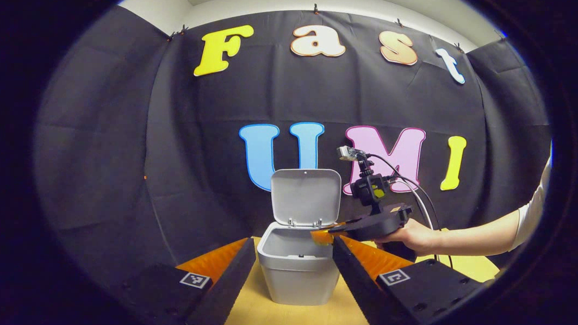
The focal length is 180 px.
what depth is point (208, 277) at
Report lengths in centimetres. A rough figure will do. 7 cm
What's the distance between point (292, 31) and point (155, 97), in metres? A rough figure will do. 0.74 m
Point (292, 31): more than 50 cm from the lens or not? Yes
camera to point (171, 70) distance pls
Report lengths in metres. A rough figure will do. 0.62 m
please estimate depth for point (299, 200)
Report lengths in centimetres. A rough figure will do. 49 cm
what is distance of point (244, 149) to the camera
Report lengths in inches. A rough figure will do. 27 in
